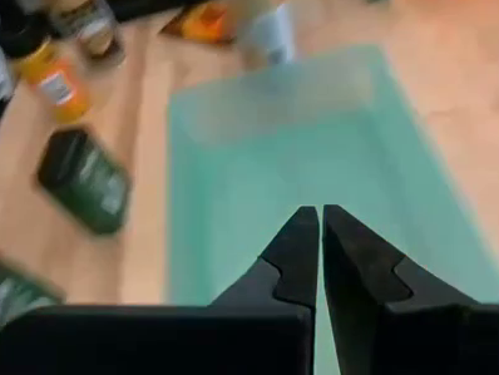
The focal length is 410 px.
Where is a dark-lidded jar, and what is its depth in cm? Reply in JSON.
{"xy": [83, 178], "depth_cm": 31.1}
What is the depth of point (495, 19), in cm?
43.5
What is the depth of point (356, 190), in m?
0.333
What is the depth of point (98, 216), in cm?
33.0
